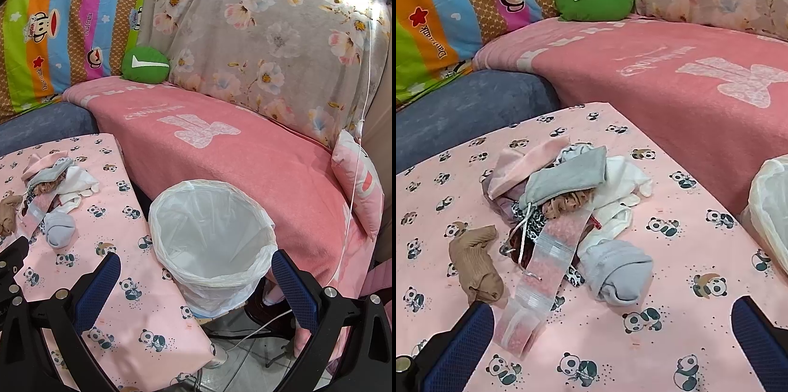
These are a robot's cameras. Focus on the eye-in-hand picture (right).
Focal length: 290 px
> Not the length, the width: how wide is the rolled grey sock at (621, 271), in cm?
6.6
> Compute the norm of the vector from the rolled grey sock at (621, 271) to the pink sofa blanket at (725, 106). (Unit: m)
0.369
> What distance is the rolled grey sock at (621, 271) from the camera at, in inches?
9.9
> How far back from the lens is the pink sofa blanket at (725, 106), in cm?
45.6
